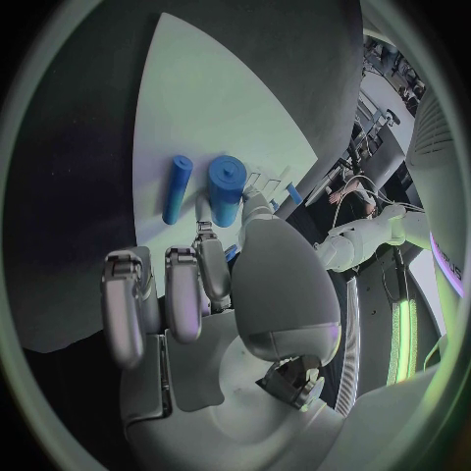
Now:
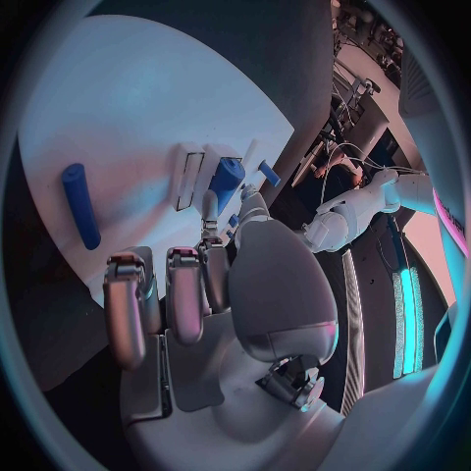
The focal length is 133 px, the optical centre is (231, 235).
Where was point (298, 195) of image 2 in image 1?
[312, 216]
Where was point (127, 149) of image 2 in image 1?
[215, 158]
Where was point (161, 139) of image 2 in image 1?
[236, 157]
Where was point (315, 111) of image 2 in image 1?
[336, 143]
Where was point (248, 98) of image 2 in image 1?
[292, 137]
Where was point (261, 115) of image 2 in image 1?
[297, 148]
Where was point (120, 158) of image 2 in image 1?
[209, 162]
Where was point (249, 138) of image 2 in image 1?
[285, 165]
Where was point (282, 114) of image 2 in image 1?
[310, 147]
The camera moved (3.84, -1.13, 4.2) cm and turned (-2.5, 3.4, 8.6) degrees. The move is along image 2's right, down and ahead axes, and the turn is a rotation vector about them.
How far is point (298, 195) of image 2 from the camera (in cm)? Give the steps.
Match in image 1: (312, 216)
Lens distortion: too large to triangulate
Depth ≈ 206.9 cm
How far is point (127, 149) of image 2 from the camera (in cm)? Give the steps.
Match in image 1: (215, 158)
Lens distortion: too large to triangulate
Depth ≈ 6.2 cm
